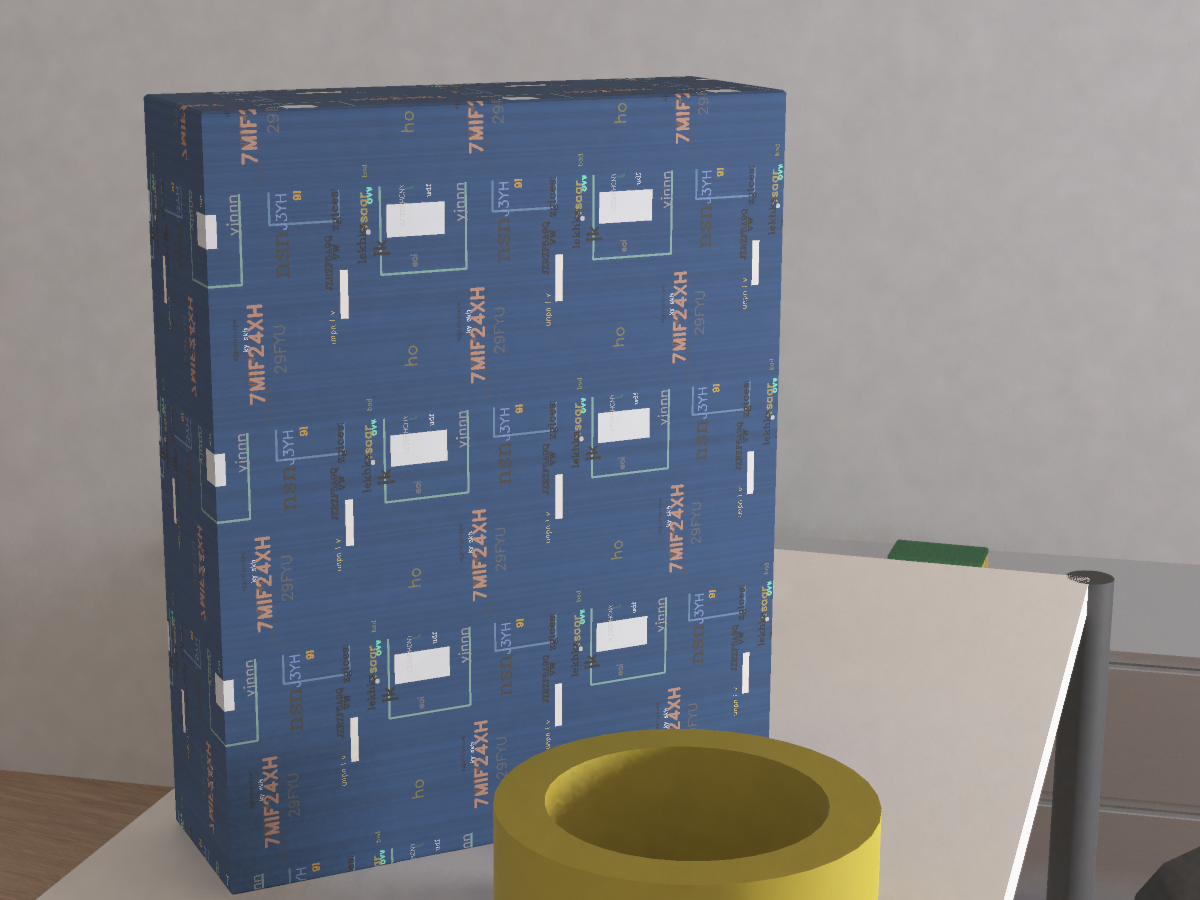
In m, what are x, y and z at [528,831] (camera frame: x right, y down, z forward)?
(-0.018, 0.098, 0.559)

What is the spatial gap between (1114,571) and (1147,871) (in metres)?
0.36

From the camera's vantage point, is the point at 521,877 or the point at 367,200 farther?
the point at 367,200

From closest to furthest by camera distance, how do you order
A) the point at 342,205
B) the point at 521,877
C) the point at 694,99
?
the point at 521,877
the point at 342,205
the point at 694,99

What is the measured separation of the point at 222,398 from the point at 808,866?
7.96 inches

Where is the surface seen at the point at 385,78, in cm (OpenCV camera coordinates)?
(-32.3, -56.0, 327.3)

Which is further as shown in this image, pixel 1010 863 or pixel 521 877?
pixel 1010 863

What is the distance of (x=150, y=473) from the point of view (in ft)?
11.55

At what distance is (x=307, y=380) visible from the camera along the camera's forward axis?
1.984 ft

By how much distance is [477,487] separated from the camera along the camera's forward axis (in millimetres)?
636

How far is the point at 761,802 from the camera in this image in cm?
61.3

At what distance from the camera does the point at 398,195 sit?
1.983 ft

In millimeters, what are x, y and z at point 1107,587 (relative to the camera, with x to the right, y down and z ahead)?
(216, 59, 926)

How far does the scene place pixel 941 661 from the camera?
82.9 cm

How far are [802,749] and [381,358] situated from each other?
16.2 centimetres

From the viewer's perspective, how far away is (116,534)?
3.56 m

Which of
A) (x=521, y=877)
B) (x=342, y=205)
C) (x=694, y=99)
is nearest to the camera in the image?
(x=521, y=877)

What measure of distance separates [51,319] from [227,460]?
3.00m

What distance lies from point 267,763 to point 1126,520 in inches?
106.17

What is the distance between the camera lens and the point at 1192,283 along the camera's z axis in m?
3.08

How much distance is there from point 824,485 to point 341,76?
95.6 centimetres

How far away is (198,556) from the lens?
0.62 m
